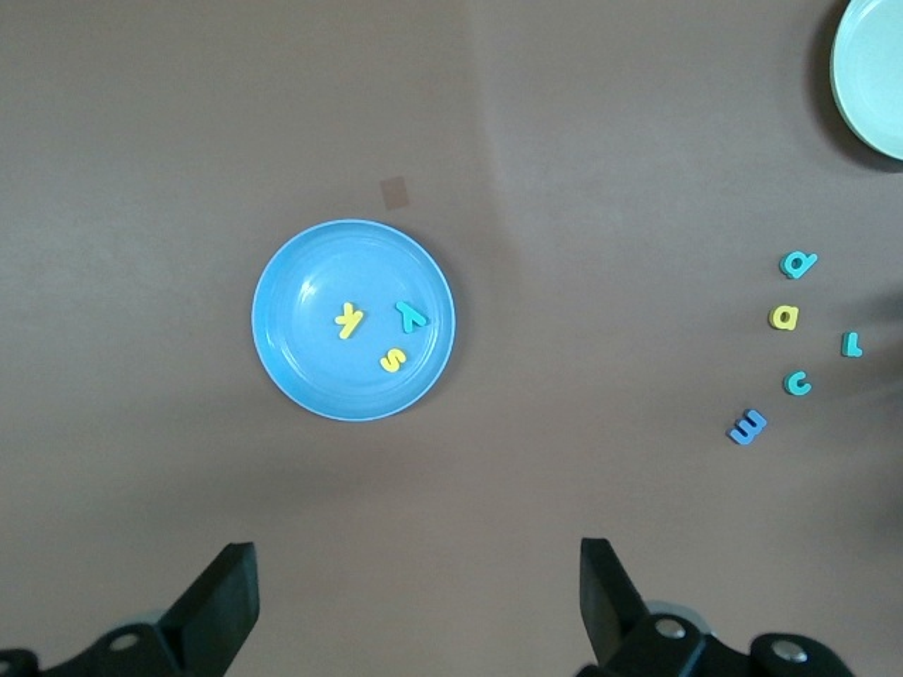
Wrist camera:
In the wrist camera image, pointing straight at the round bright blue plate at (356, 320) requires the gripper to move up.
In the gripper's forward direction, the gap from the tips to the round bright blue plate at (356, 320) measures 39.1 centimetres.
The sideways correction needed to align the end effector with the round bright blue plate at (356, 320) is 9.0 centimetres left.
